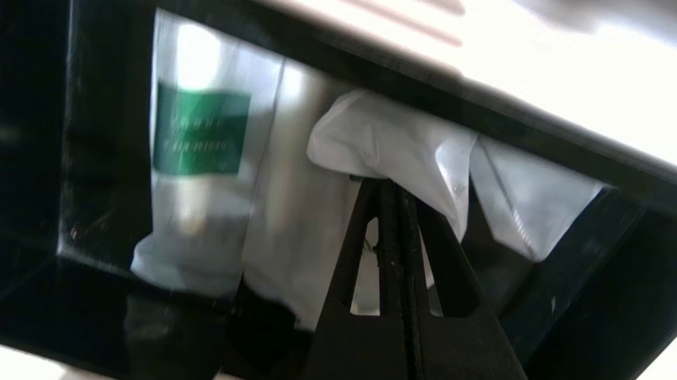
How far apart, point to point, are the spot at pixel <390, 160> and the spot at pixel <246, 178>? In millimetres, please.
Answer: Approximately 55 mm.
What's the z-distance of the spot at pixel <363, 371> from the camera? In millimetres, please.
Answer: It's roughly 72 mm from the lens.
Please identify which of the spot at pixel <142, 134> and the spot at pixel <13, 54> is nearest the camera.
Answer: The spot at pixel <13, 54> is nearer.
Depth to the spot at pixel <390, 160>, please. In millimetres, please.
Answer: 111 mm or so.
